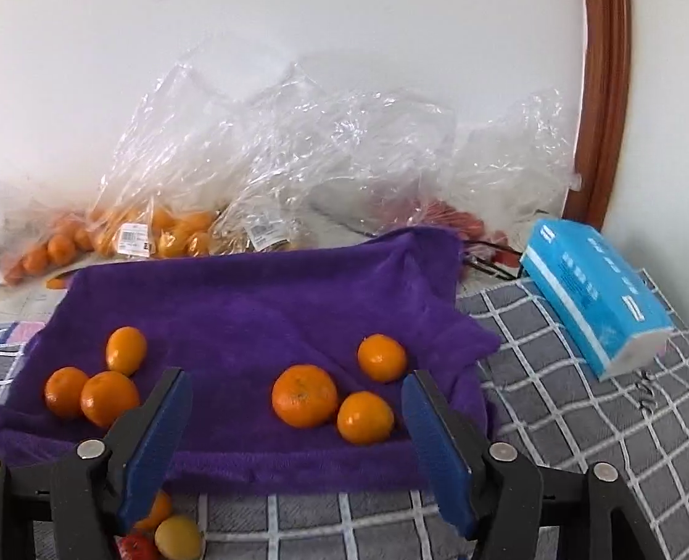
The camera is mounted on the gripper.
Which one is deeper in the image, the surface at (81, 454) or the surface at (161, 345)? the surface at (161, 345)
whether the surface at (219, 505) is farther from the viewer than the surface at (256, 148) no
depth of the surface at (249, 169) 39.2 cm
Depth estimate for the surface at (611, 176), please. 46.9 cm
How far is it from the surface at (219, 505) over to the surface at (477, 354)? 18.8 cm
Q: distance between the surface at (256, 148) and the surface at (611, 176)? 52.0 cm
